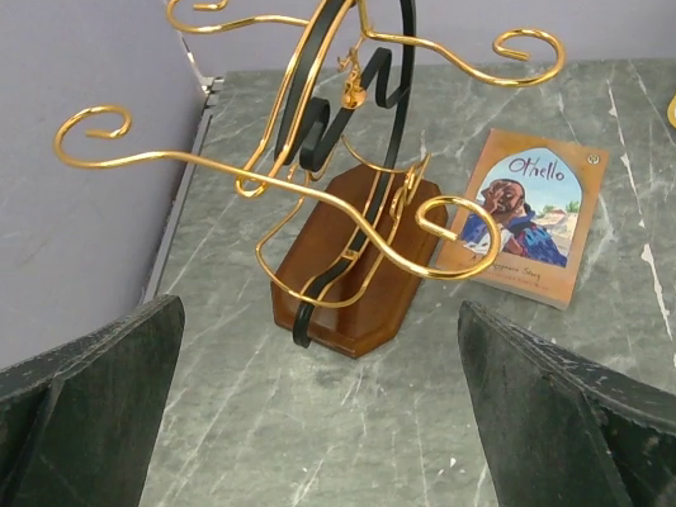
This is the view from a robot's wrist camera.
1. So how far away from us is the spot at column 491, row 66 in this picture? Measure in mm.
647 millimetres
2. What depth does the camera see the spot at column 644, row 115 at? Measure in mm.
577 millimetres
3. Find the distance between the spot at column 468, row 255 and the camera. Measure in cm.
50.9 centimetres
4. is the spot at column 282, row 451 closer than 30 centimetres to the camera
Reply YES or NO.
NO
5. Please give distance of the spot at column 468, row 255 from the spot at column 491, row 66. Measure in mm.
289 millimetres
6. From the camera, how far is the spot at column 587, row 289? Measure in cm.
48.1 centimetres
